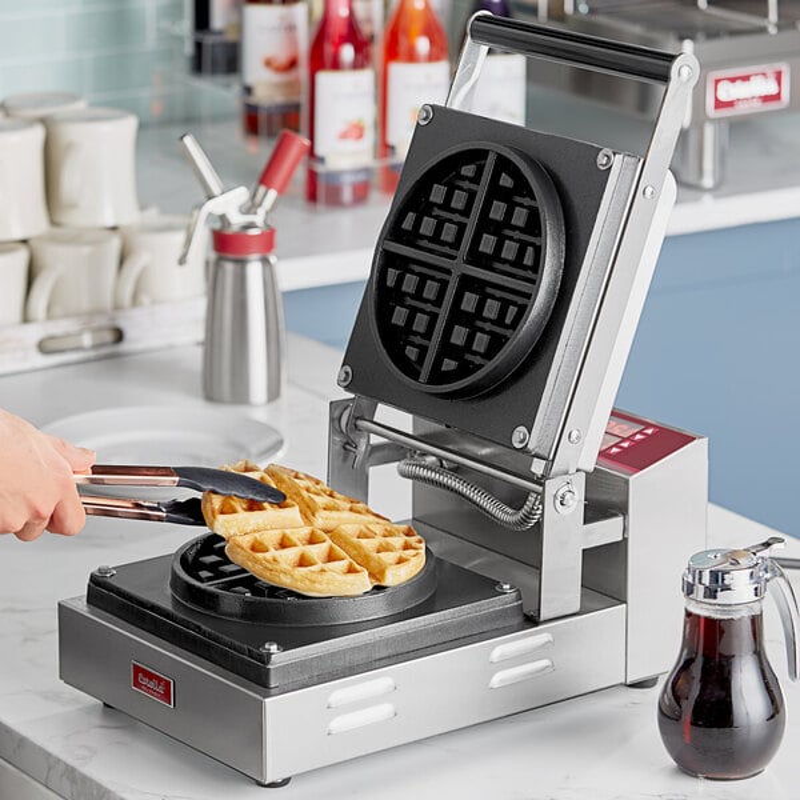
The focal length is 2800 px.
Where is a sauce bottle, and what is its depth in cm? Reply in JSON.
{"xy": [727, 666], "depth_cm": 188.0}
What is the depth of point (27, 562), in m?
2.348
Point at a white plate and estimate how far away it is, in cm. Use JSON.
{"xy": [171, 435], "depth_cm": 270.3}
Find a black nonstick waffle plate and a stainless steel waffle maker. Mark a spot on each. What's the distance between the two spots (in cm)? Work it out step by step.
Black nonstick waffle plate: pixel (479, 275), depth ≈ 198.0 cm
Stainless steel waffle maker: pixel (475, 463), depth ≈ 199.0 cm
Gap across the image ≈ 13.3 cm
Depth gap = 199.0 − 198.0 = 1.0 cm
Total distance = √(gap across the image² + depth gap²) = √(13.3² + 1.0²) = 13.3 cm
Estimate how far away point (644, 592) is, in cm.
200.7
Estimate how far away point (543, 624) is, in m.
1.967
